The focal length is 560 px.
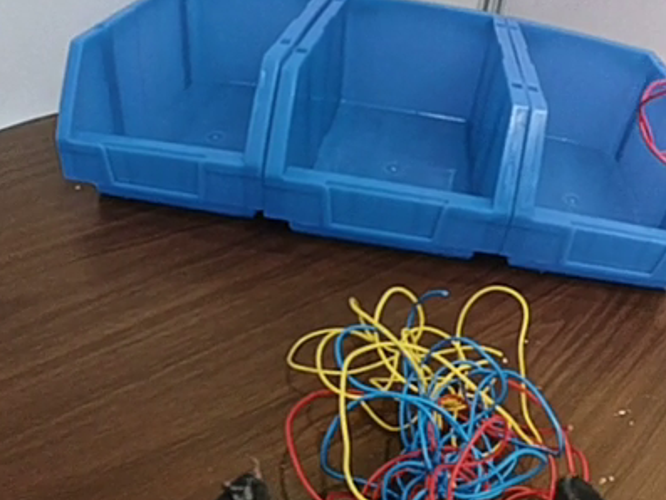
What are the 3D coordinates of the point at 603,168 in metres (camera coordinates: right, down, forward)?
(0.253, -0.075, 0.484)

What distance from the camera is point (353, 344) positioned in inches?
12.42

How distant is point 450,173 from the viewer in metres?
0.454

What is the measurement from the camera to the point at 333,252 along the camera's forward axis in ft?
1.229

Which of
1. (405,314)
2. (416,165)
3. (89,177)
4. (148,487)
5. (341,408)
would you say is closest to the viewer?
(148,487)

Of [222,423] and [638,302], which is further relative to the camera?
[638,302]

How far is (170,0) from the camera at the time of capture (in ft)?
1.482

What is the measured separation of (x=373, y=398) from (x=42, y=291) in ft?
0.697

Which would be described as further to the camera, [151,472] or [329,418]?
[329,418]

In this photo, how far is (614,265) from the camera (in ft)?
1.105

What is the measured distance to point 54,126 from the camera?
47.5 cm

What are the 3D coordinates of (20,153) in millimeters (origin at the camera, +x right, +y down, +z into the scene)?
(-274, -79, 439)

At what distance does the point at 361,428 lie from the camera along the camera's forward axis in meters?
0.273

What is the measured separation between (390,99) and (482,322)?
275 mm

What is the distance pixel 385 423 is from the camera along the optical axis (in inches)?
10.89

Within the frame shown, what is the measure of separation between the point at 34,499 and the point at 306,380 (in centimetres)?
15.3

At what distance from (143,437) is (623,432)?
0.825 ft
